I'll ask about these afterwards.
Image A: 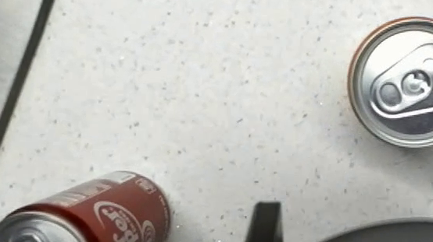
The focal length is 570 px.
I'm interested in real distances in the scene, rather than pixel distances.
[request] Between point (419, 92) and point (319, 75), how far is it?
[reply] roughly 11.4 cm
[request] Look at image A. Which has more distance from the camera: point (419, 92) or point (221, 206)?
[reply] point (221, 206)
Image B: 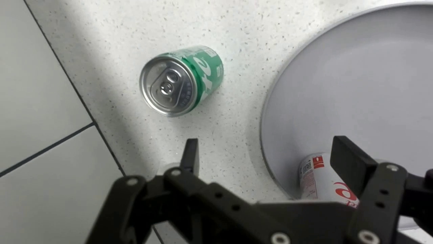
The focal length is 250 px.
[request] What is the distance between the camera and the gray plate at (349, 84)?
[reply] roughly 27.3 cm
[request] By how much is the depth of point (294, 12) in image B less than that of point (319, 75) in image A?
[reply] 7.7 cm
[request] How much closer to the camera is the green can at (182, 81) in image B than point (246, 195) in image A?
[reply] 14.7 cm
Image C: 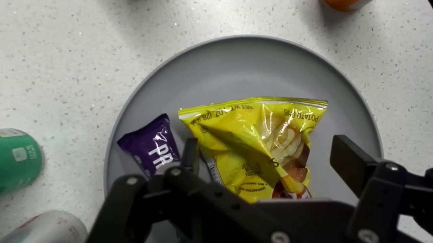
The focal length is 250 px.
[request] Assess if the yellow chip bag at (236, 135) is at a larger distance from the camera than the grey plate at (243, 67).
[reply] no
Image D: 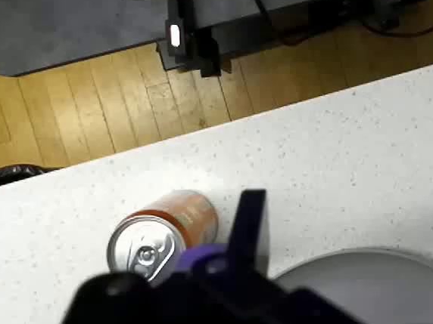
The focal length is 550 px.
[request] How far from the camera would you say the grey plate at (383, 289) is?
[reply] roughly 45.1 cm
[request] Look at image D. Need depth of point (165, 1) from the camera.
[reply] roughly 54.4 cm
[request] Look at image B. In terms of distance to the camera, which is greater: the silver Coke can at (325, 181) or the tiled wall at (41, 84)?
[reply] the tiled wall
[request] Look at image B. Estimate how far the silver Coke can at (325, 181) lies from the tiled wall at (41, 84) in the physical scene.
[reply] roughly 36.2 cm
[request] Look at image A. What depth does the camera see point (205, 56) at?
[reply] roughly 35.6 cm
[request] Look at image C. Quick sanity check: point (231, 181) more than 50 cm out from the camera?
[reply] no
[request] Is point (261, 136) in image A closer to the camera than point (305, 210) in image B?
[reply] no
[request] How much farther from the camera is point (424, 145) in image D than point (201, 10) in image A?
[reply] 8.3 cm
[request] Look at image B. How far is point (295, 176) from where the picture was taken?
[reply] roughly 32.5 cm
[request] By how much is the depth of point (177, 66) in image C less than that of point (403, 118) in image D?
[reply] 21.1 cm
